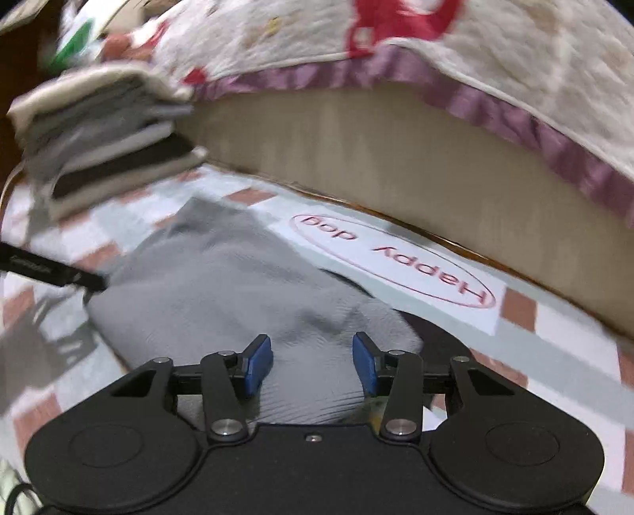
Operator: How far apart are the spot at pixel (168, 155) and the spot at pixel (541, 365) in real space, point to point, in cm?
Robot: The distance is about 71.5 cm.
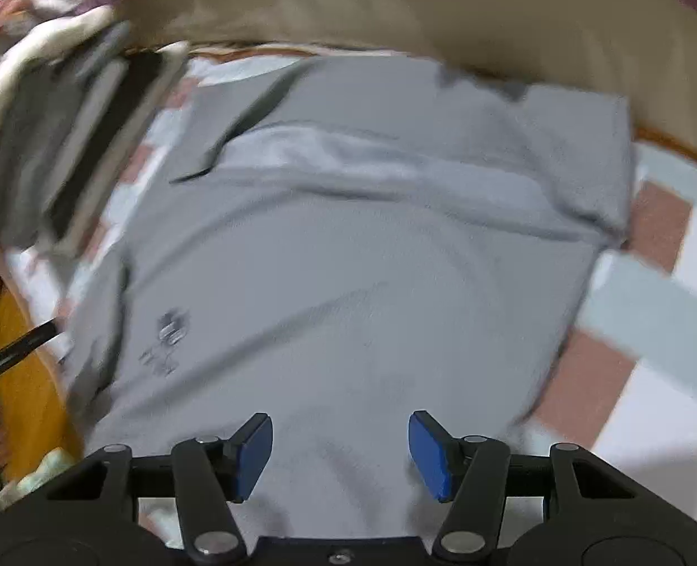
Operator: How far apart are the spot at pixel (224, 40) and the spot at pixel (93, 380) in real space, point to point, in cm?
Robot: The distance is about 53.1 cm.
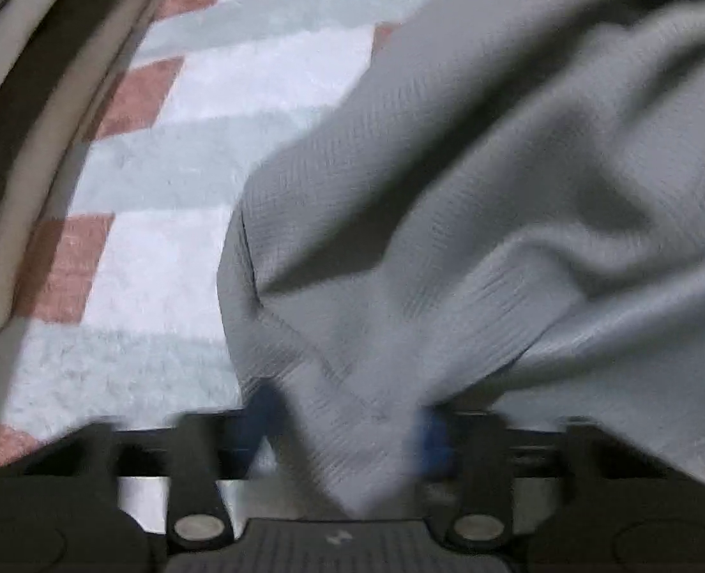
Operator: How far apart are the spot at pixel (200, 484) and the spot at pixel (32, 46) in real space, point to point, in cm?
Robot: The distance is about 32.4 cm.
